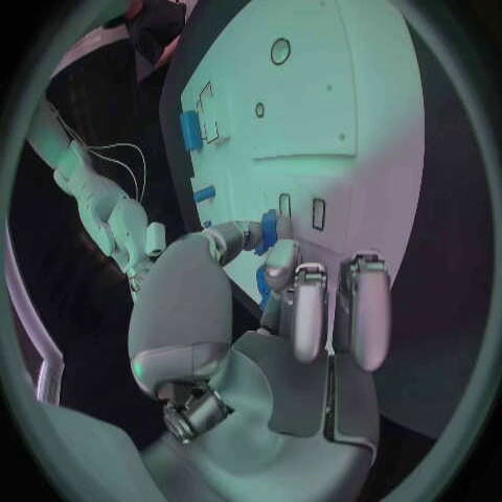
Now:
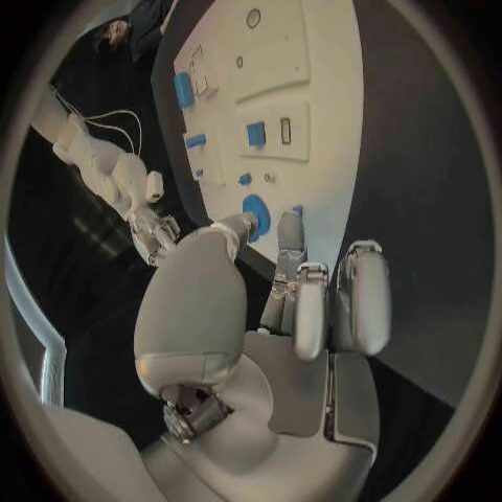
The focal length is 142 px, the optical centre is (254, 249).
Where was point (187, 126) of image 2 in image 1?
[195, 171]
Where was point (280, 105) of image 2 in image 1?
[314, 179]
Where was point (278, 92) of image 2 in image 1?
[312, 161]
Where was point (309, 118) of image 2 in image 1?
[350, 204]
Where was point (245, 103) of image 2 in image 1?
[265, 164]
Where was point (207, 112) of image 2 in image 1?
[217, 163]
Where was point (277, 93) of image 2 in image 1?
[310, 162]
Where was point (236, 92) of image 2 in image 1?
[254, 149]
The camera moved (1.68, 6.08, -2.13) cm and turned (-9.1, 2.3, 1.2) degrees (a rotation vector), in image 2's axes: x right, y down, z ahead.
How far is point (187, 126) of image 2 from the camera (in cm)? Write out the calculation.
Match in image 1: (195, 171)
Lens distortion: too large to triangulate
Estimated depth ~ 27.3 cm
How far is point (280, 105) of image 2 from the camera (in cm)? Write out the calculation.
Match in image 1: (314, 179)
Lens distortion: too large to triangulate
Estimated depth ~ 12.5 cm
